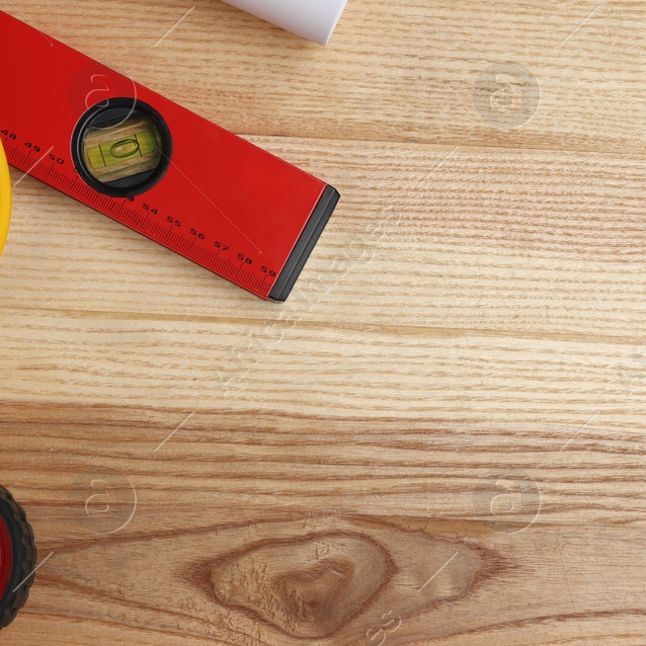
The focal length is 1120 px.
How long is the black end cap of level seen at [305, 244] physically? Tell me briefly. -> Roughly 4.7 cm at its longest.
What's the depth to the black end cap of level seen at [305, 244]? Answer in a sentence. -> I'd estimate 41.5 cm.
